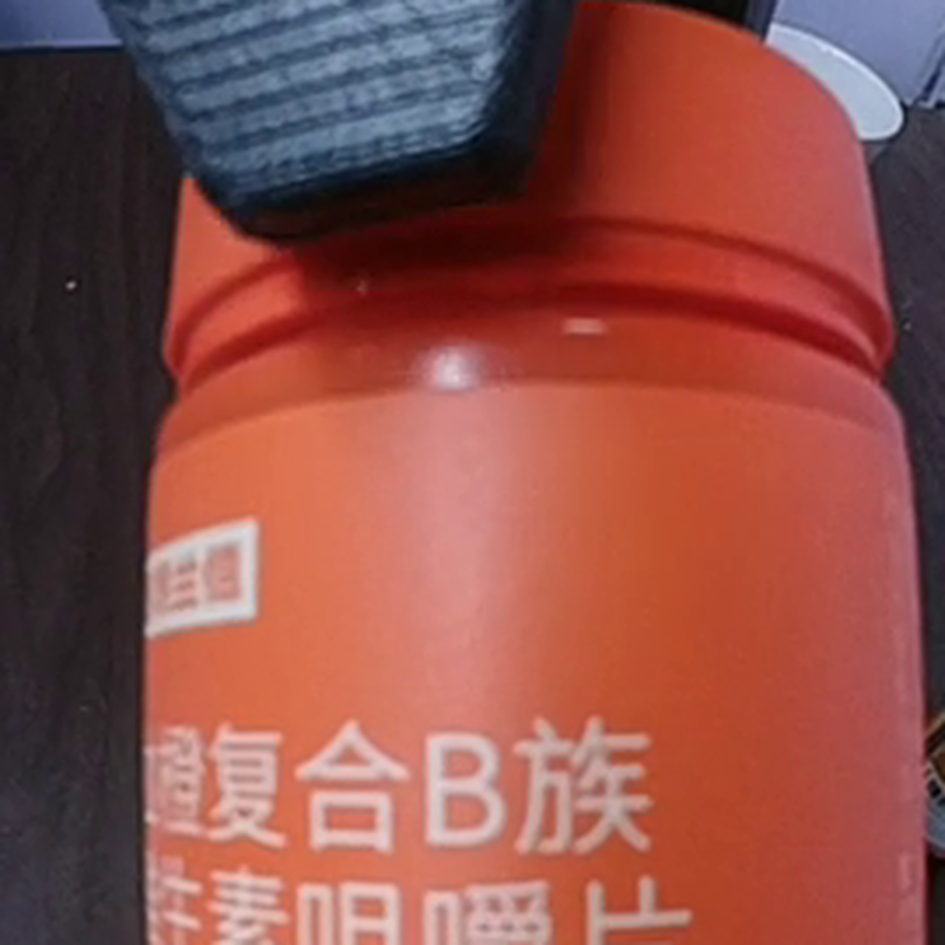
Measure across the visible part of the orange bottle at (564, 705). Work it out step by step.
True span ≈ 4.5 cm
Edges: (148, 705), (918, 705)
Span in the image = 918 - 148 = 770 px
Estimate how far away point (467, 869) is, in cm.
5.5
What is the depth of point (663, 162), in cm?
6.2
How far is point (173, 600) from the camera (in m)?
0.07
